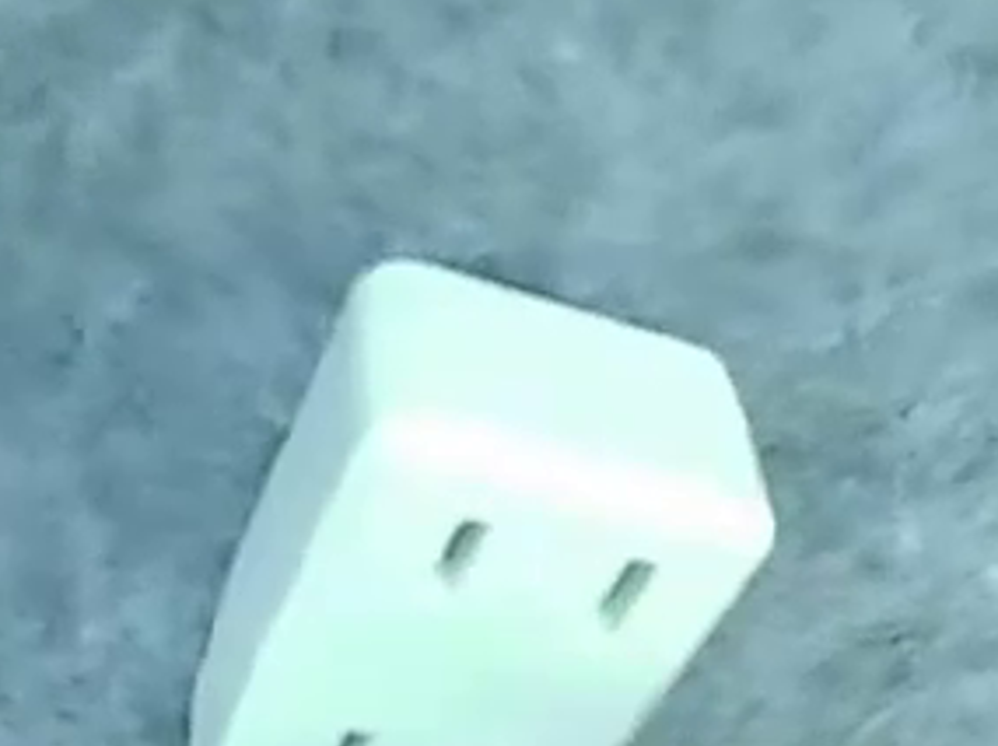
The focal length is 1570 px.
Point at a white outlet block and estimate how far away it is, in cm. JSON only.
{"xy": [509, 520], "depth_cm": 10.4}
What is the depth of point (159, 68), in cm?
9.3
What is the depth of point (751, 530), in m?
0.108
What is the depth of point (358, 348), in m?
0.102
